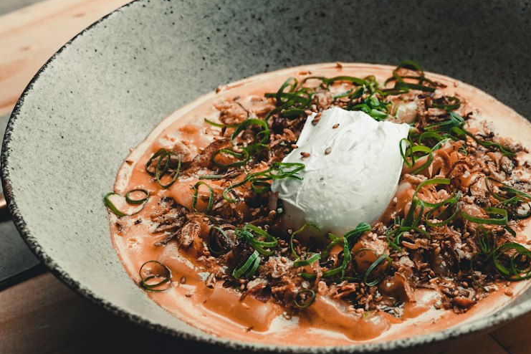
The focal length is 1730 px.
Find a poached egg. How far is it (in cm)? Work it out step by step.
Location: (342, 170)
Opposite edges: (290, 228), (387, 121)
Size in the image = sqrt((387 - 290)^2 + (228 - 121)^2) = 144 px
Real size ≈ 5.7 cm
Distance from the camera = focal length * real size / size in the image = 1730 * 5.7 / 144 = 68.5 cm
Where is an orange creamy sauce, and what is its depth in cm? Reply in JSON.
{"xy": [323, 309], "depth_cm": 63.4}
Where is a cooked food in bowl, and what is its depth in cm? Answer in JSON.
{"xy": [337, 206], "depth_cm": 67.5}
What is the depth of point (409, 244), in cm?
65.7
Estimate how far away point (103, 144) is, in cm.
71.3
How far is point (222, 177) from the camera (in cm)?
70.2
